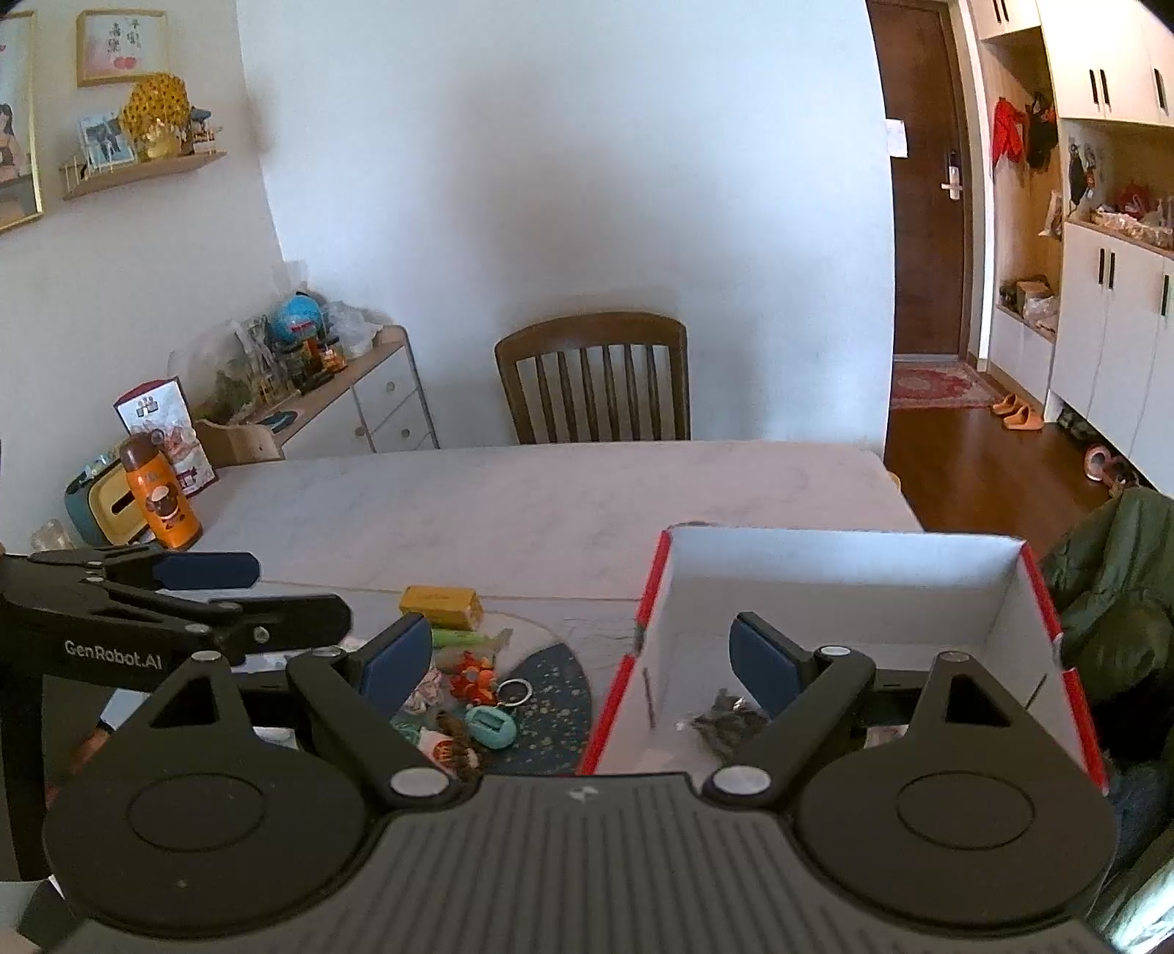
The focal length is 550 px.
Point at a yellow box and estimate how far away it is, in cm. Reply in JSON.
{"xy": [440, 605], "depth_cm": 47.1}
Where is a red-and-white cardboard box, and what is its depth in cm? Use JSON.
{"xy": [844, 580], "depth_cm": 36.5}
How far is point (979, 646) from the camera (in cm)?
34.6
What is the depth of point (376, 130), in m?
1.109
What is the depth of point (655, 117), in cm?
102.2
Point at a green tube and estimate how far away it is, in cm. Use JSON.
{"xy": [453, 638], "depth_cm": 45.5}
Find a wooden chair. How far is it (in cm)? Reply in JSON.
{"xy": [585, 381], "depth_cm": 131.0}
